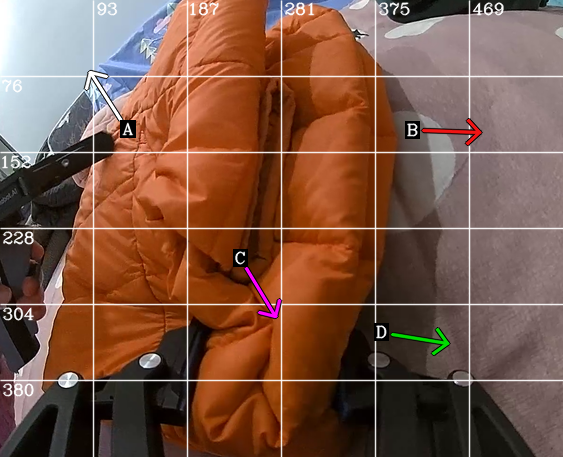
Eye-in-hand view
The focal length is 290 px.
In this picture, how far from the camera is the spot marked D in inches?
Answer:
2.8 inches.
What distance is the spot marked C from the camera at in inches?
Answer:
3.2 inches.
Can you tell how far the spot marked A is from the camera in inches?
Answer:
42.5 inches.
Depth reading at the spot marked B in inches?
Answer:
3.7 inches.
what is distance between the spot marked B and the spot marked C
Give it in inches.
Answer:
4.2 inches.
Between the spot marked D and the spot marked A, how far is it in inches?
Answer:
65.3 inches.
